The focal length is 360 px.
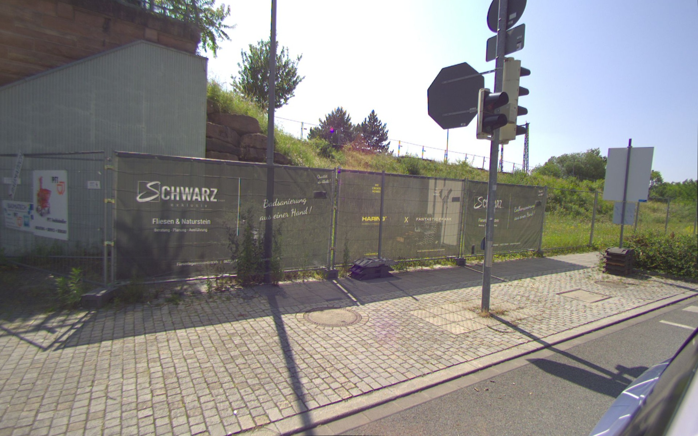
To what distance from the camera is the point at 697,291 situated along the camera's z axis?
264 inches

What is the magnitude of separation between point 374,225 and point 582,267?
5.47 meters

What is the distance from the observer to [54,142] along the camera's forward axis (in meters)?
7.39

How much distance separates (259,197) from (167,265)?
169 cm

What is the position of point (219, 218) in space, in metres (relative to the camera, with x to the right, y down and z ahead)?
(-1.95, 0.07, 5.62)

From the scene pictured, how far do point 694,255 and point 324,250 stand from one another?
8.06 meters

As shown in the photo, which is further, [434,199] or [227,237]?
[434,199]

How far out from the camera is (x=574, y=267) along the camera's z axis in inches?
339

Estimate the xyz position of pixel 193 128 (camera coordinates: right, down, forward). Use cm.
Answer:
(-378, -205, 904)

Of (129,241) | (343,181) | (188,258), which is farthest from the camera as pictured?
(343,181)

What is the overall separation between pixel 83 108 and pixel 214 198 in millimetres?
4570

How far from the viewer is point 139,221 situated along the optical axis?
16.7ft

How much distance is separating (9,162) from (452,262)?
9436mm

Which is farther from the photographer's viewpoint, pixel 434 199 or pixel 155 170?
pixel 434 199

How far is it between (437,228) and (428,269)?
969 mm

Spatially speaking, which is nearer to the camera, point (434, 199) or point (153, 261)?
point (153, 261)

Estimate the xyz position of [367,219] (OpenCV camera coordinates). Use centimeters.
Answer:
(45, 11, 710)

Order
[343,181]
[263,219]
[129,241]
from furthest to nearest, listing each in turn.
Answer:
[343,181], [263,219], [129,241]

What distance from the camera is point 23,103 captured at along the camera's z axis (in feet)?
23.3

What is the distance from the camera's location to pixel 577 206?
3005 cm

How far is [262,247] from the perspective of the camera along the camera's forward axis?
6051 millimetres

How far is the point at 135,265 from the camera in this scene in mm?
5069

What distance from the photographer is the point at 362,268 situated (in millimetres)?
6761
